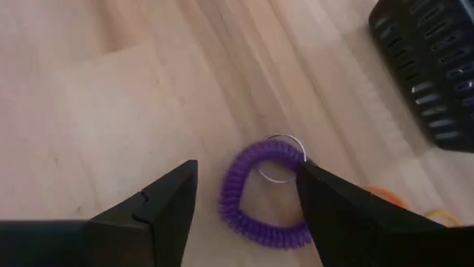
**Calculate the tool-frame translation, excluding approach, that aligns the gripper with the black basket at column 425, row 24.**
Move the gripper 7.6 centimetres to the right and 5.8 centimetres up.

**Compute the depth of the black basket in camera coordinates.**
Close to 11.1 centimetres.

